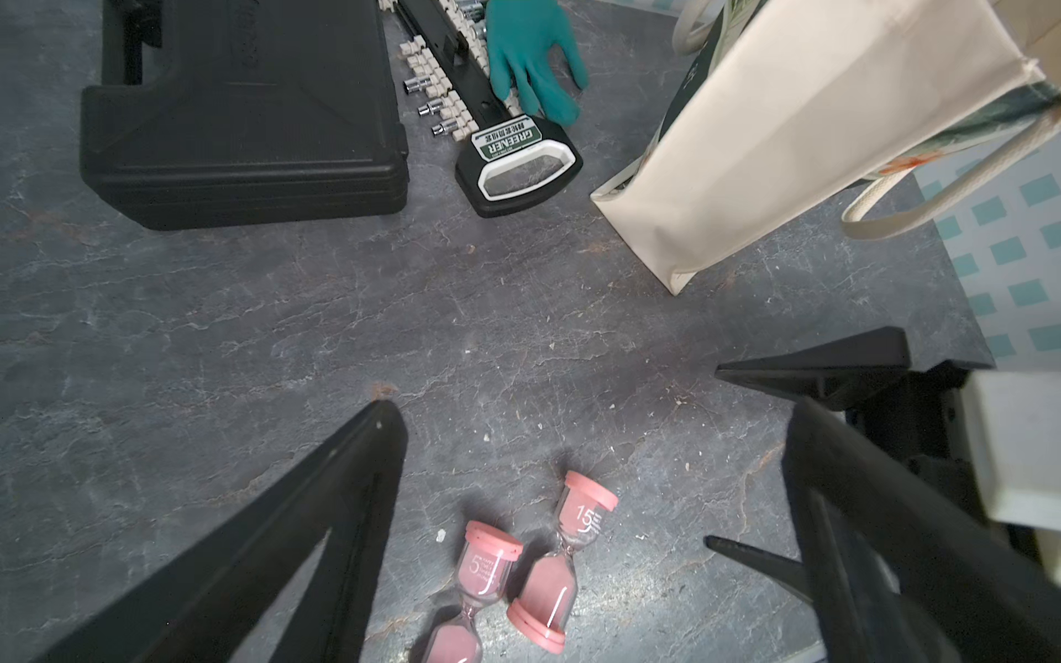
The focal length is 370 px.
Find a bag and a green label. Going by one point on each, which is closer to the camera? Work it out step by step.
Bag: at (841, 81), depth ≈ 19.3 cm
Green label: at (514, 134), depth ≈ 36.1 cm
Depths: 19.3 < 36.1
Answer: bag
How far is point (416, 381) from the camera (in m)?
0.32
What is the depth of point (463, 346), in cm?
34.0
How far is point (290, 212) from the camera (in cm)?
30.4
